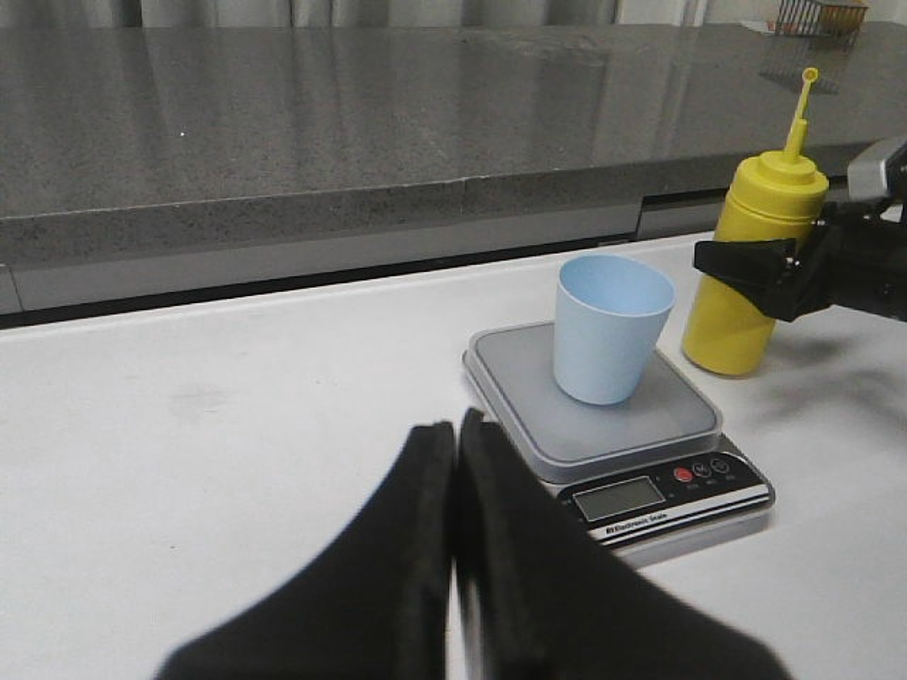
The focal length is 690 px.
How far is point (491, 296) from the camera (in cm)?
64.7
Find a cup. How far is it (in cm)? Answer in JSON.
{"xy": [615, 301], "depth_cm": 48.1}
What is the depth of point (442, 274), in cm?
67.5
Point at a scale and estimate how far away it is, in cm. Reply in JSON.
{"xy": [644, 468], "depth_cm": 44.9}
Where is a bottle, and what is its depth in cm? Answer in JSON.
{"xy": [775, 194], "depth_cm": 47.2}
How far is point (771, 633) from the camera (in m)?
0.380
